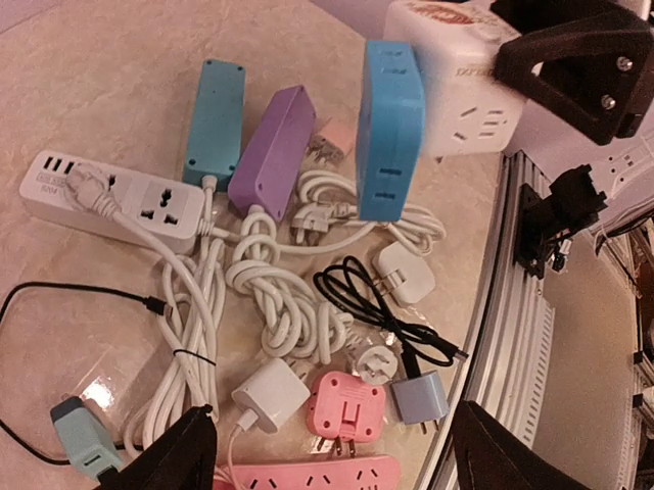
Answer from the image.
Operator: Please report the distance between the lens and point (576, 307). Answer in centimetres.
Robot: Close to 53.8 centimetres.
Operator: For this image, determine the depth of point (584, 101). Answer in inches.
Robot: 5.0 inches or so.
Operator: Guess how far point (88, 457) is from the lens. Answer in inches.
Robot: It's about 6.0 inches away.
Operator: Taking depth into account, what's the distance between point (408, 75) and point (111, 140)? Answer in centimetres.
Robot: About 30.6 centimetres.
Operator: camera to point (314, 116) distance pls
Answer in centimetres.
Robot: It's about 39.1 centimetres away.
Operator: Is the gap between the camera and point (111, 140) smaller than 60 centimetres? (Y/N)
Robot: Y.
